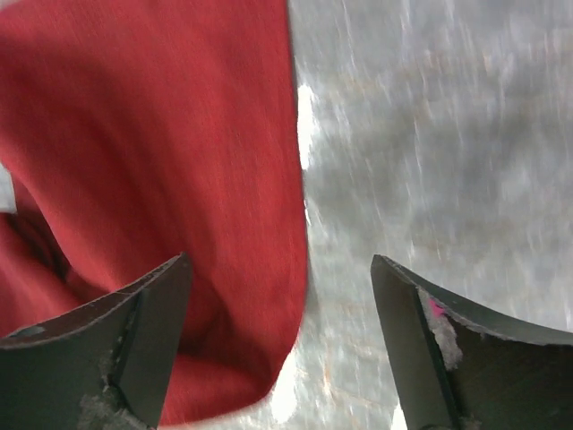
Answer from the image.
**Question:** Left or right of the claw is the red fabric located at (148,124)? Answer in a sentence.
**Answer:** Relative to my fingers, the red fabric located at (148,124) is on my left.

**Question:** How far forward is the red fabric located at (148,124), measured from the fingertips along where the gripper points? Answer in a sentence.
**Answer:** The forward distance from the fingertips along the gripper's pointing direction to the red fabric located at (148,124) is 0.096 m.

